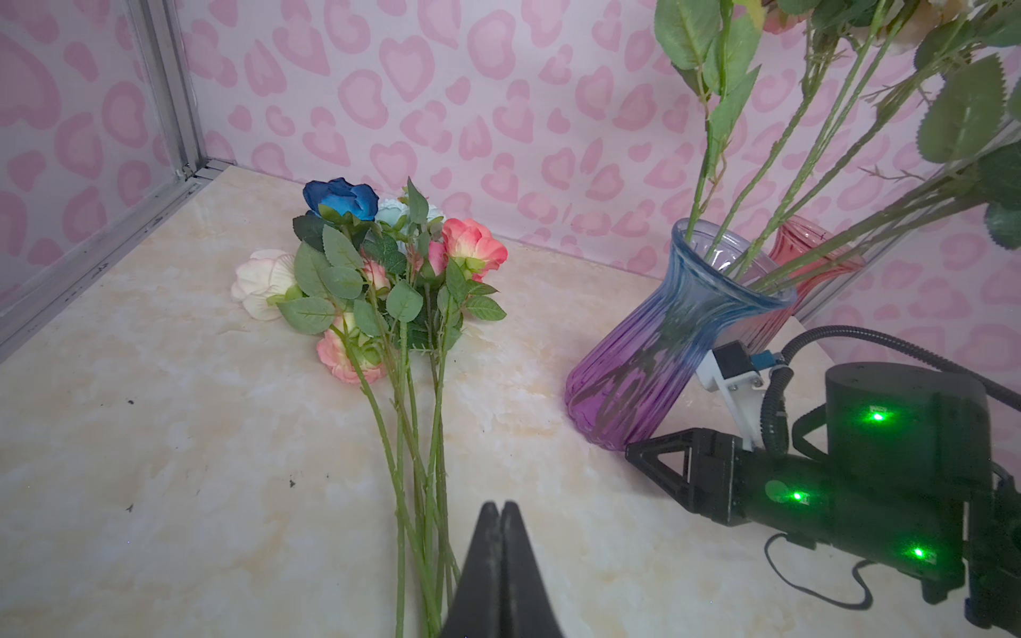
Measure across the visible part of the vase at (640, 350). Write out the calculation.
Physical size ≈ 20.2 cm
Edges: (570, 417), (722, 273)
Apparent size = √((722 − 570)² + (417 − 273)²) = 209 px
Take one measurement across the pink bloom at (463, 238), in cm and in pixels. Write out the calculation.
Physical size ≈ 8.3 cm
Edges: (445, 221), (496, 269)
Apparent size = √((496 − 445)² + (269 − 221)²) = 70 px
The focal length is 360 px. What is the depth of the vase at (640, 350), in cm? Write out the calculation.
Distance from the camera = focal length × physical size ÷ apparent size = 360 × 20.2 ÷ 209 = 34.8 cm
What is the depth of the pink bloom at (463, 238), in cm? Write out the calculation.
Distance from the camera = focal length × physical size ÷ apparent size = 360 × 8.3 ÷ 70 = 42.7 cm
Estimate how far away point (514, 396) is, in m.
0.403
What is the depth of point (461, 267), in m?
0.431
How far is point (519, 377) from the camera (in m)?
0.424
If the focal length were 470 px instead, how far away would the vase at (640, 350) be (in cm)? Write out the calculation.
Distance from the camera = focal length × physical size ÷ apparent size = 470 × 20.2 ÷ 209 = 45.4 cm
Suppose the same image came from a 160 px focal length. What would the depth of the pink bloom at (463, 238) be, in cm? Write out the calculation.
Distance from the camera = focal length × physical size ÷ apparent size = 160 × 8.3 ÷ 70 = 19.0 cm
